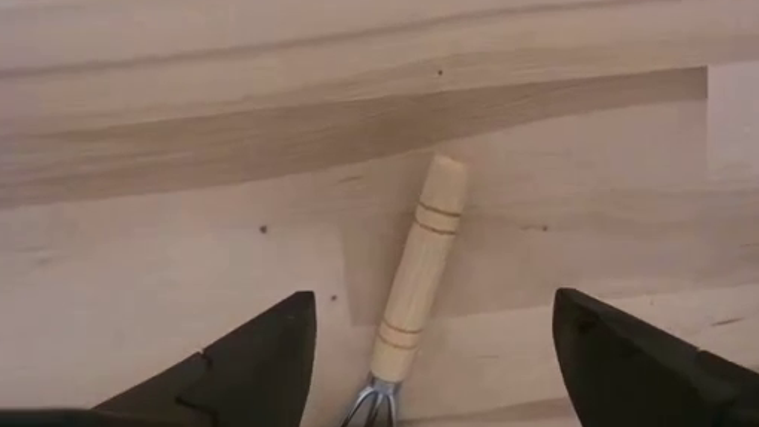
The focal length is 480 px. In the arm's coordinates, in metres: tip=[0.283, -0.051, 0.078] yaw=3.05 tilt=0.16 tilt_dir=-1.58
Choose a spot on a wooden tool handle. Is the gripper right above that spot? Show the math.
Wooden tool handle: at (441, 204)
Spot straight below the gripper: (422, 234)
Gap right in the image ≈ 0.007 m
Gap up in the image ≈ 0.012 m
Image right, in the arm's axes = (cos(yaw), sin(yaw)) = (cos(3.05), sin(3.05)) = (-0.996, 0.091)
Image up, in the arm's axes = (-sin(yaw), cos(yaw)) = (-0.091, -0.996)
Move = gap right × image right + gap up × image up = 0.007 × (-0.996, 0.091) + 0.012 × (-0.091, -0.996) = (-0.008, -0.011) m
Goal = tip + move = (0.283, -0.051) + (-0.008, -0.011) = (0.275, -0.062) m
Length of the move = √((-0.008)² + (-0.011)²) = 0.014 m
Lined up (within 0.02 m)? 0.014 < 0.02, so yes
